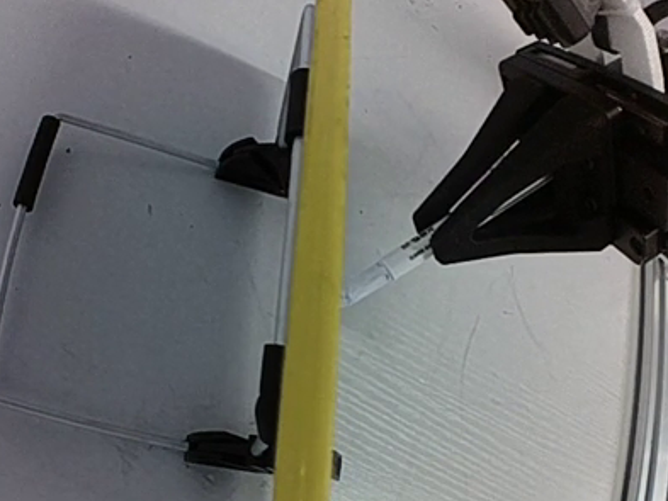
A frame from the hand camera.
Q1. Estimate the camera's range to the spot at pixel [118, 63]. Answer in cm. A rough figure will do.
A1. approximately 32 centimetres

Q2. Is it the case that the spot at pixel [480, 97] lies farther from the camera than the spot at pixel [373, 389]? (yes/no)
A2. yes

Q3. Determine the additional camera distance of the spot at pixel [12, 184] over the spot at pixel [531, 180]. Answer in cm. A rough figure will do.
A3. approximately 5 centimetres

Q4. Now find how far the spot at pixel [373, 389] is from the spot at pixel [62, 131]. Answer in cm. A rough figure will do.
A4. approximately 22 centimetres

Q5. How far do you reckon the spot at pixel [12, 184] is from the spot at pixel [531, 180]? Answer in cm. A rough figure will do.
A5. approximately 24 centimetres

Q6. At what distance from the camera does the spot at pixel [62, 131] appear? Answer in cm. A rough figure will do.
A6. approximately 29 centimetres

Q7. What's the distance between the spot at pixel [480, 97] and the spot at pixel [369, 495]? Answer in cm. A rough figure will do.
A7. approximately 34 centimetres

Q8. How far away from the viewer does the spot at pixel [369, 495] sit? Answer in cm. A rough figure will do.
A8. approximately 28 centimetres

